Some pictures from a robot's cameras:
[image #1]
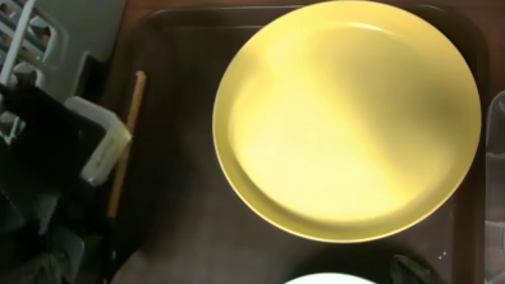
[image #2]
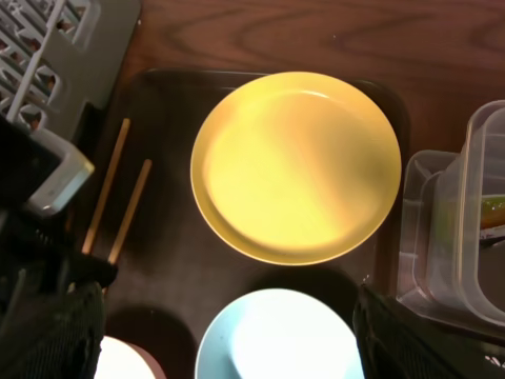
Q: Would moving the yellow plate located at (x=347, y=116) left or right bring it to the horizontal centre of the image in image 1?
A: Left
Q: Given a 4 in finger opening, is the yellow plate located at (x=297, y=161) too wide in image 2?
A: Yes
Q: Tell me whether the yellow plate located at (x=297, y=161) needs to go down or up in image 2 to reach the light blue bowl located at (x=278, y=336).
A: Down
